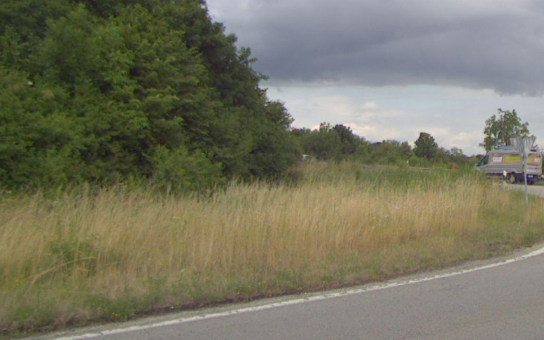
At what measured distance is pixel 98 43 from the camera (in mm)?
22953

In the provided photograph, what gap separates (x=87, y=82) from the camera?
2220 cm

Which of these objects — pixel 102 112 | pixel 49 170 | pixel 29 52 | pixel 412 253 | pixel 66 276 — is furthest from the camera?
pixel 29 52

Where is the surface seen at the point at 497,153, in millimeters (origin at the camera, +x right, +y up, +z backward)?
(16460, 1124, -48598)

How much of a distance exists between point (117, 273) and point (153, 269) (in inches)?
45.5

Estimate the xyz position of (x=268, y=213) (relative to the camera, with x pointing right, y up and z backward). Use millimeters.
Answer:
(-24, -788, -13328)

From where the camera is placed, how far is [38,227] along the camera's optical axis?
959 cm

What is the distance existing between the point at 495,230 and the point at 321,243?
412 cm

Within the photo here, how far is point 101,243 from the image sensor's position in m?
9.92

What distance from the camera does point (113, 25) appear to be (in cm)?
2390

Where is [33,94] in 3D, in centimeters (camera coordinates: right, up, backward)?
(-657, 208, -2102)

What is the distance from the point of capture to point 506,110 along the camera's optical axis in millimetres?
60855

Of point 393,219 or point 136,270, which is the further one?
point 393,219

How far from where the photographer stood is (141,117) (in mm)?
22387

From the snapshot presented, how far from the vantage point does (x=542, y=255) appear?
10.1 metres

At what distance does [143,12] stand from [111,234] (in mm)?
16120

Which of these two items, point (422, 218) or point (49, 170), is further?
point (49, 170)

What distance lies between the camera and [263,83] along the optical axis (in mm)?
39752

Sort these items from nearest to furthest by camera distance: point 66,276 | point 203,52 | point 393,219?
point 66,276, point 393,219, point 203,52

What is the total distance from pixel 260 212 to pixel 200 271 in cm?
380

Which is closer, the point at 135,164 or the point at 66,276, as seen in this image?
the point at 66,276

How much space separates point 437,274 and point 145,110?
16104 mm

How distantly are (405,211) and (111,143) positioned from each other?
997 cm
